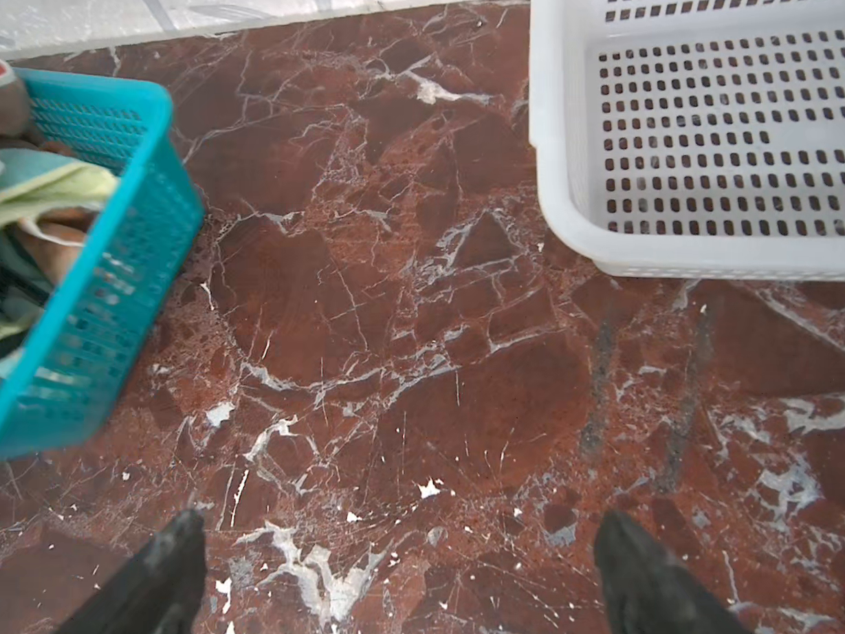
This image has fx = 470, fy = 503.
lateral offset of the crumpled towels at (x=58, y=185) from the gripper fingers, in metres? 0.231 metres to the left.
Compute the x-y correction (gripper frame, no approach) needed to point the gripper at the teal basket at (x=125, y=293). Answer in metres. 0.191 metres to the left; 0.079 metres down.
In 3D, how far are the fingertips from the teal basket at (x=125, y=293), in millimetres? 309 millimetres.
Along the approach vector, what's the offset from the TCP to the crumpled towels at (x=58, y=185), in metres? 0.253 metres.
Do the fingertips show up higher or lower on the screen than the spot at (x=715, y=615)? Higher.
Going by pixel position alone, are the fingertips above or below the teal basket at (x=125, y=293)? Below.
